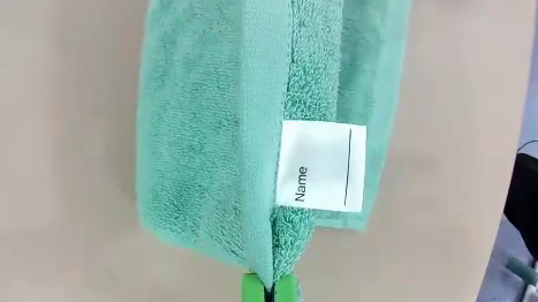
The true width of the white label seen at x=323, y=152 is 0.029 meters.
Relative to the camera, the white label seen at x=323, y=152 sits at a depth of 0.137 meters.
